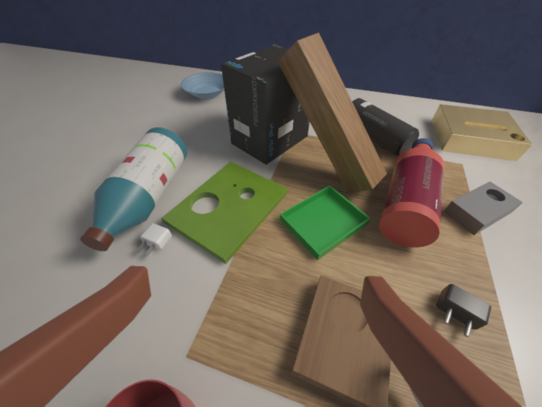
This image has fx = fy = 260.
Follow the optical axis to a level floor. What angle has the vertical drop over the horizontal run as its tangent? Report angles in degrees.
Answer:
48 deg
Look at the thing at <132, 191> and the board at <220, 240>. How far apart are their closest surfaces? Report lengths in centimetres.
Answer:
1.4 centimetres
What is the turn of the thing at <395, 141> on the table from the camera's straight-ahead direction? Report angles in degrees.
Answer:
34 deg
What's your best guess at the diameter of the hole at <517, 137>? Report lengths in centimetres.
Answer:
2.2 centimetres
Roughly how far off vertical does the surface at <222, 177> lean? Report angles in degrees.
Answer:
90 deg
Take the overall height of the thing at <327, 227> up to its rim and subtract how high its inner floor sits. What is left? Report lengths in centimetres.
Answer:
1.2 centimetres
